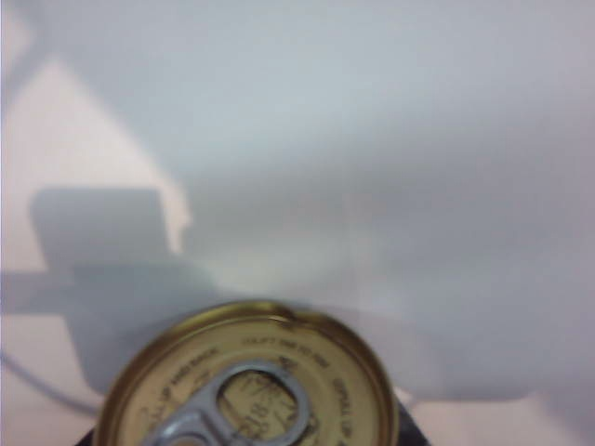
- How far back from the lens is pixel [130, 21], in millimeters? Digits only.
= 78
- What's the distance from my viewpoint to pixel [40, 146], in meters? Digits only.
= 0.088
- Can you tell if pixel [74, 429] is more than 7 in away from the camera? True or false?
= False
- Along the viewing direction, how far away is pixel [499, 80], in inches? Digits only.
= 3.2
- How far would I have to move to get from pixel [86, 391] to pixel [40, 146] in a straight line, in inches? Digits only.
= 2.8
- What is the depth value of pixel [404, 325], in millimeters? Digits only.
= 110
